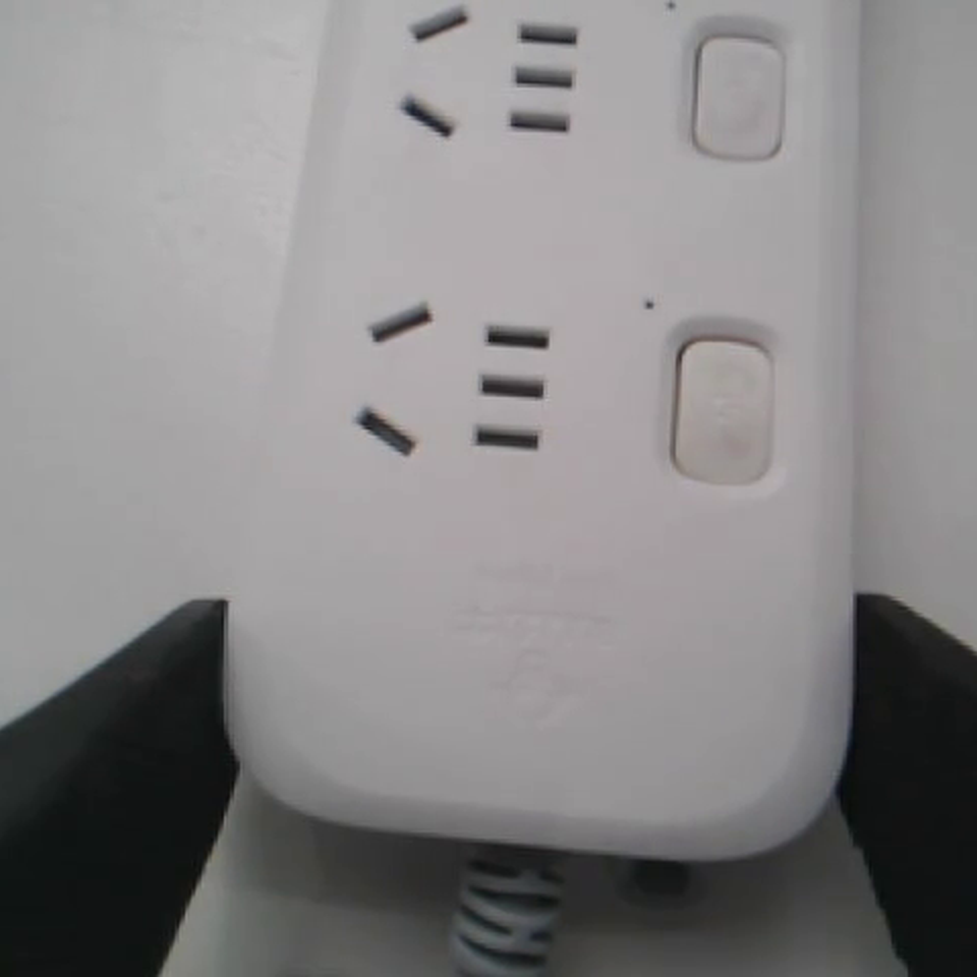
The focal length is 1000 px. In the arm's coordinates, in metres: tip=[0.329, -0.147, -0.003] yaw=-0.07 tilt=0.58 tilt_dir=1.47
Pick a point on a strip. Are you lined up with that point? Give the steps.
Strip: pixel (554, 511)
Spot straight below the gripper: (543, 710)
Offset right in the picture ≈ 0.000 m
Offset up in the picture ≈ 0.022 m
Picture right, in the arm's axes = (cos(yaw), sin(yaw)) = (cos(-0.07), sin(-0.07)) = (0.998, -0.070)
Picture up, in the arm's axes = (-sin(yaw), cos(yaw)) = (0.070, 0.998)
Move = offset right · picture right + offset up · picture up = 0.000 · (0.998, -0.070) + 0.022 · (0.070, 0.998) = (0.002, 0.022) m
New position = tip + move = (0.329, -0.147) + (0.002, 0.022) = (0.331, -0.125) m
Length of the move = √(0.002² + 0.022²) = 0.022 m
Lined up (within 0.02 m)? 0.022 ≥ 0.02, so no
